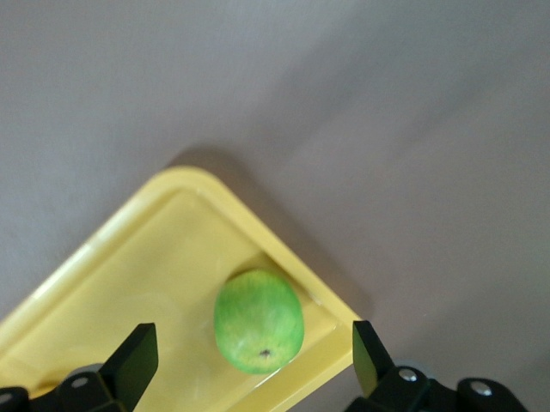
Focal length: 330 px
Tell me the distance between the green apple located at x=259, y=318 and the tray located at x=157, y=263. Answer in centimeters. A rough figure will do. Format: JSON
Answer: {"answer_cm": 10}
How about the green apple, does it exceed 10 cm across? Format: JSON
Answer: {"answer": false}
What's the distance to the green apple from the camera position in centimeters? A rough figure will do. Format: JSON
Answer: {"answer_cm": 26}
